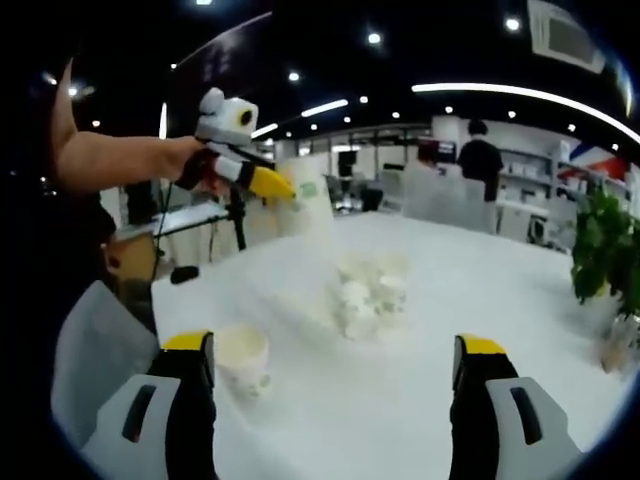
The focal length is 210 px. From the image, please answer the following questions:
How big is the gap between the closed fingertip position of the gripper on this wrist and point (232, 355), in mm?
152

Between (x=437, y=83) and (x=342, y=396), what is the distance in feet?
12.550

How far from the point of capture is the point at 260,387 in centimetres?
20.6

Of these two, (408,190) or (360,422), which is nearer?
(360,422)

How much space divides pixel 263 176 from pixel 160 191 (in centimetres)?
618.8

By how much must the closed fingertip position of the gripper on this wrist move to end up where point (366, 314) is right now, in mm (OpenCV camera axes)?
(45, 57, 188)

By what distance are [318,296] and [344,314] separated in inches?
5.39

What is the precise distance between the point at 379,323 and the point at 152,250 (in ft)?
6.101

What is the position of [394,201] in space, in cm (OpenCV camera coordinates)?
(75.3, -48.9, 239.3)

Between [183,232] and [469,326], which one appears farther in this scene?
[183,232]

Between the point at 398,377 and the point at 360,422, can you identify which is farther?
the point at 398,377

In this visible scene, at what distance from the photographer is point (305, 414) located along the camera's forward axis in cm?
19.5

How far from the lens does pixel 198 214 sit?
0.650m

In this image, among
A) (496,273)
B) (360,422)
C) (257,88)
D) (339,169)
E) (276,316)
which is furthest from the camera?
(339,169)

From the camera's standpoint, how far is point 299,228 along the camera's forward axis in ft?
0.739

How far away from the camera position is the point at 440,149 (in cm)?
248.2

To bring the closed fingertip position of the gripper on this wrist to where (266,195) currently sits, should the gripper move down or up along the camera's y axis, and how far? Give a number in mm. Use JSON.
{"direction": "up", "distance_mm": 104}

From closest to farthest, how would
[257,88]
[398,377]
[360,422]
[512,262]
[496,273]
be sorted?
[360,422] < [398,377] < [496,273] < [512,262] < [257,88]

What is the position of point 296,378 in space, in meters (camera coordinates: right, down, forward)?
(-0.048, 0.190, 0.251)

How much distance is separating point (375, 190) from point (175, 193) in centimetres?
506.8

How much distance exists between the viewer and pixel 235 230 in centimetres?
85.4

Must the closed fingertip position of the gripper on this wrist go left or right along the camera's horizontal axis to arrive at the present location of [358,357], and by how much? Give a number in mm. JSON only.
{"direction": "right", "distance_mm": 31}

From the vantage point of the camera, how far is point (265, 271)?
574mm

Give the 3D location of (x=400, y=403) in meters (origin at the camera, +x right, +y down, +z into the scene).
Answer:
(0.088, 0.204, 0.201)

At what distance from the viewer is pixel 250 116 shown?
9.04 inches

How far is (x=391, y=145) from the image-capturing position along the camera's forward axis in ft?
16.824

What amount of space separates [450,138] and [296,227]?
17.489 ft
